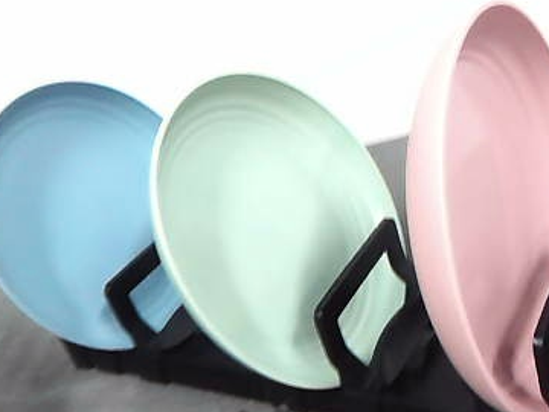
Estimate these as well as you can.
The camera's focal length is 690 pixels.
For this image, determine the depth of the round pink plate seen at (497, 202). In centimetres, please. The camera is 38.3 cm from the round pink plate seen at (497, 202).
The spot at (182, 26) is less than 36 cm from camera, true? Nope.
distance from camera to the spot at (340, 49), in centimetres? Maybe 70.9 cm.
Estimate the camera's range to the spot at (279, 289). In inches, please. Approximately 16.6 in.
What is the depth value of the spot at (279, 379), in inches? That's 14.4 in.
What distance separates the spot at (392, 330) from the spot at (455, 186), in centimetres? Around 11.1 cm.
